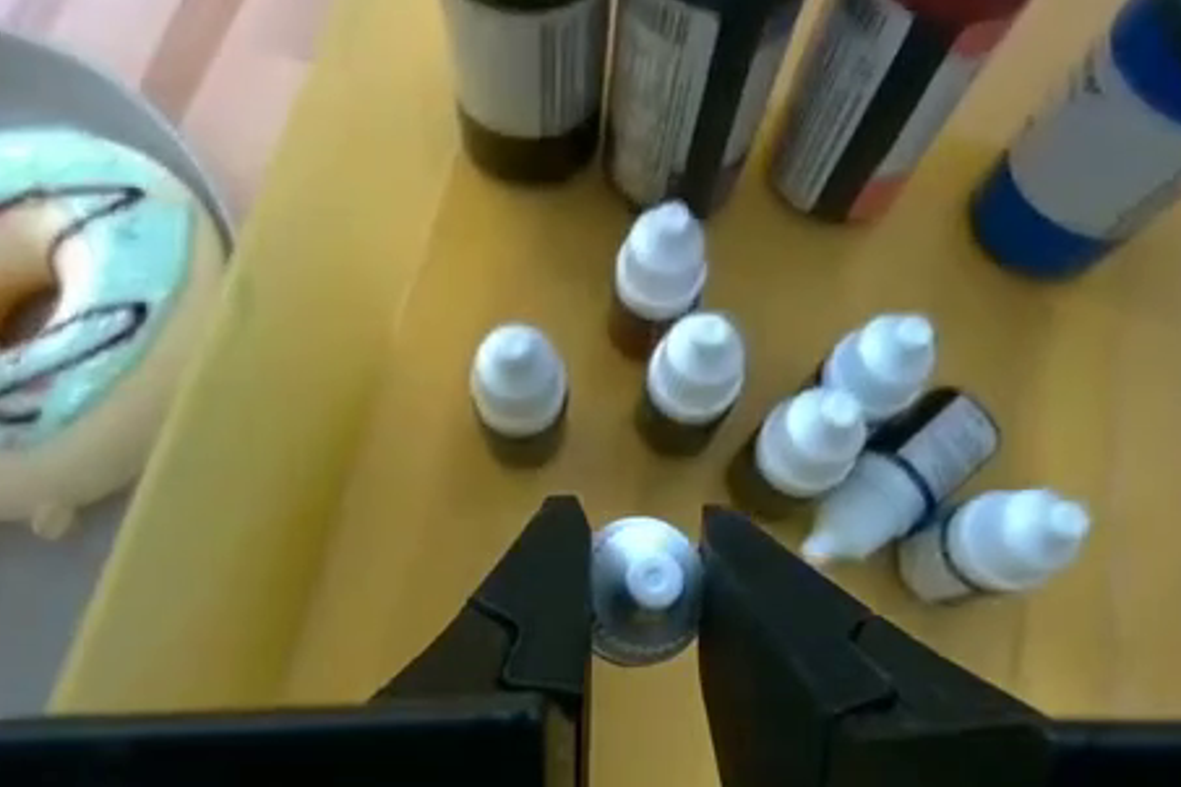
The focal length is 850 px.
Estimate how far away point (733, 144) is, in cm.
18.0
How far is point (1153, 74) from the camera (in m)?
0.15
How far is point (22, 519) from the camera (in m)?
0.16
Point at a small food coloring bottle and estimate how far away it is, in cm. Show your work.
Pixel: (517, 379)
Edge pixels: (473, 394), (567, 394)
Apparent size = 567 - 473 = 94 px
Actual size ≈ 1.7 cm
Distance from the camera = focal length · actual size / apparent size = 850 · 1.7 / 94 = 15.4 cm
